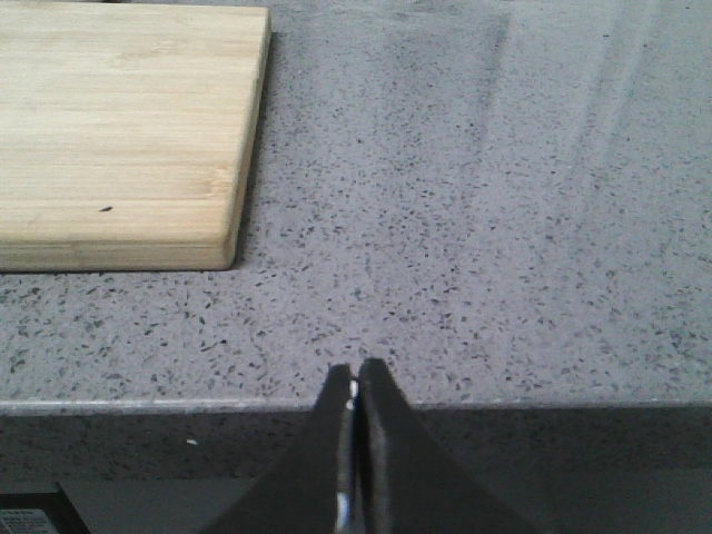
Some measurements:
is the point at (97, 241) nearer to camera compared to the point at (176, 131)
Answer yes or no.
yes
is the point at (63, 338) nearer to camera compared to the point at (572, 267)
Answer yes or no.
yes
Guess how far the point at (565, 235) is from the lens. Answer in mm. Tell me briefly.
About 213 mm.
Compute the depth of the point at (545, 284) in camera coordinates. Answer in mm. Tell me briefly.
Estimated at 192 mm.
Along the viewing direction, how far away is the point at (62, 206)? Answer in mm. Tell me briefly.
Around 188 mm.
